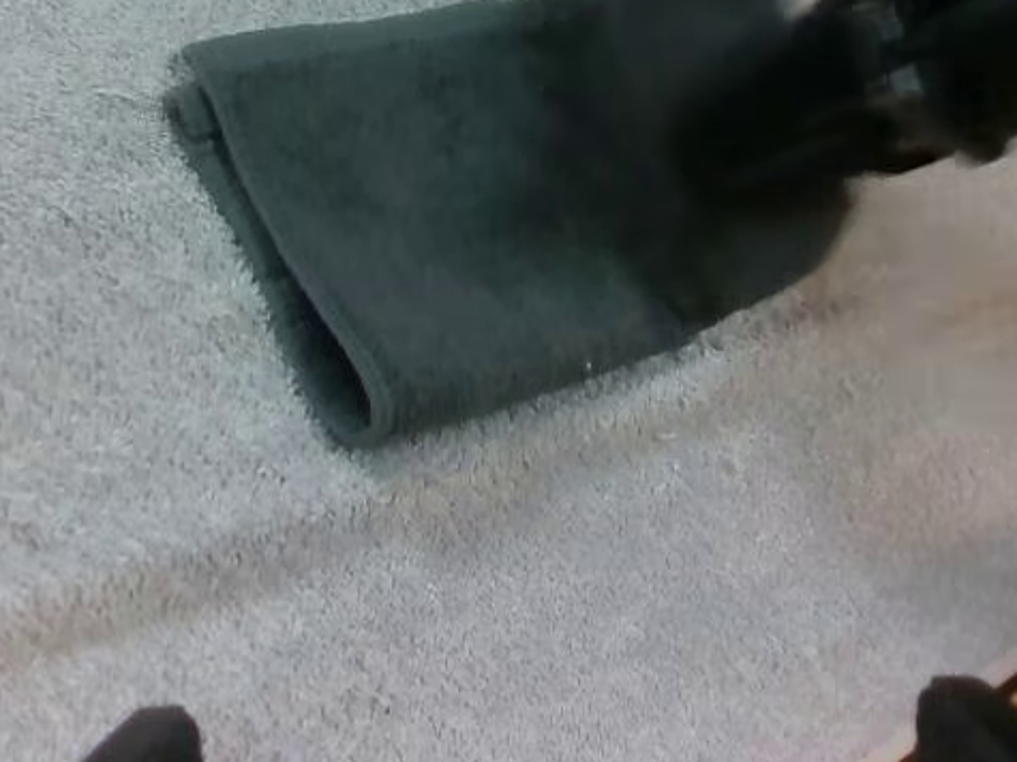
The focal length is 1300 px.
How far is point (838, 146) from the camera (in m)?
0.362
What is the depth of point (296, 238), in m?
0.379
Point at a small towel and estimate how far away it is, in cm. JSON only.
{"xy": [467, 217], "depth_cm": 41.3}
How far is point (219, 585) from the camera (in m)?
0.332
